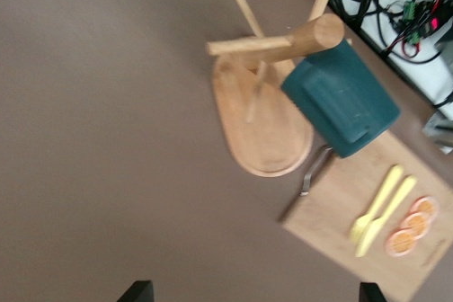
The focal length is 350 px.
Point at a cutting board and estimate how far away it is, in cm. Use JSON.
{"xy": [322, 217], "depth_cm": 60.3}
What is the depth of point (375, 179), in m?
0.617
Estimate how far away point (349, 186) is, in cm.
60.5
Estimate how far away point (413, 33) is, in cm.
57.7
